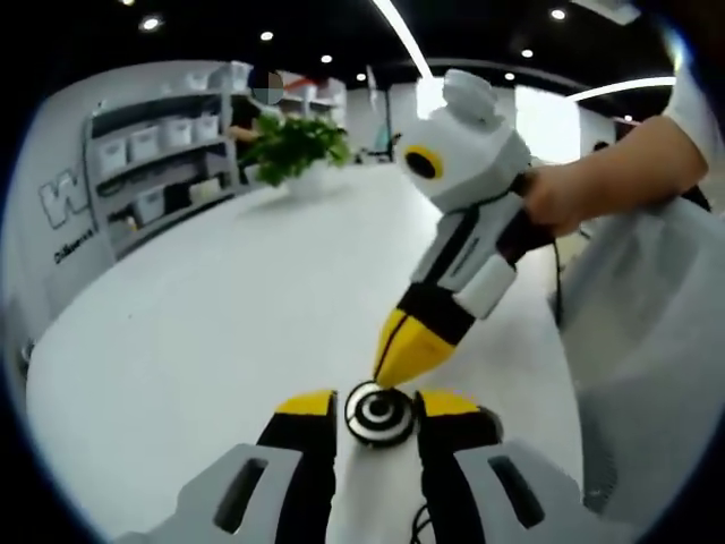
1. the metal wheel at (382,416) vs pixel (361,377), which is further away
pixel (361,377)
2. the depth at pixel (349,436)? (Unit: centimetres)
13.6 centimetres
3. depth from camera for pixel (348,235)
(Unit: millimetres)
436 millimetres
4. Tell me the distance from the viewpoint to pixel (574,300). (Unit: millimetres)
203 millimetres
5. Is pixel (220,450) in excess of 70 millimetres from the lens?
yep
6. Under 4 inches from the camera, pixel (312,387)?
nope
